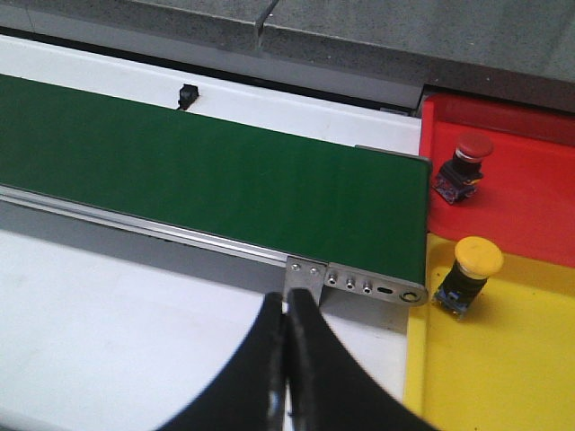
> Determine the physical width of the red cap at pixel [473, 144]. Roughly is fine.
The width of the red cap at pixel [473, 144] is 4 centimeters.
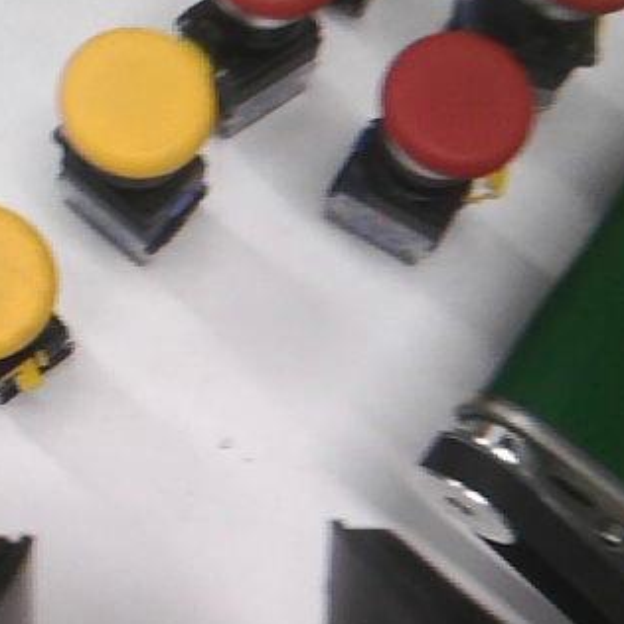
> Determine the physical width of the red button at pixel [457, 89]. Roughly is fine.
The width of the red button at pixel [457, 89] is 4 centimeters.
